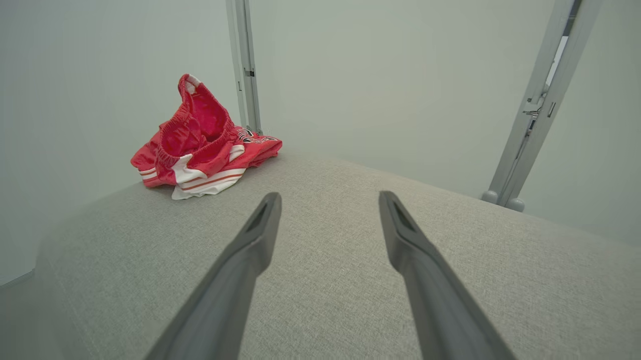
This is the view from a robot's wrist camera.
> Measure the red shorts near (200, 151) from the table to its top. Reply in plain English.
The red shorts near (200, 151) stands 15.0 cm high.
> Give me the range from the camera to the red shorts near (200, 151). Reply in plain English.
The camera is separated from the red shorts near (200, 151) by 39.2 cm.
